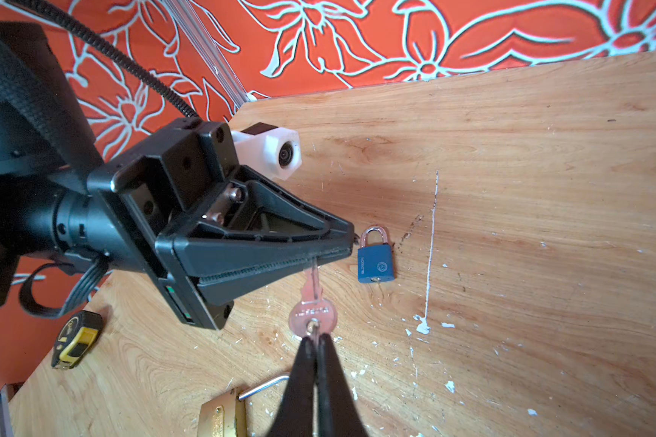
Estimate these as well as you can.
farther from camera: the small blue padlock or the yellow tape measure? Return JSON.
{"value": "yellow tape measure"}
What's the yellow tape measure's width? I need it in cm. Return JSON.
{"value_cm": 5.3}
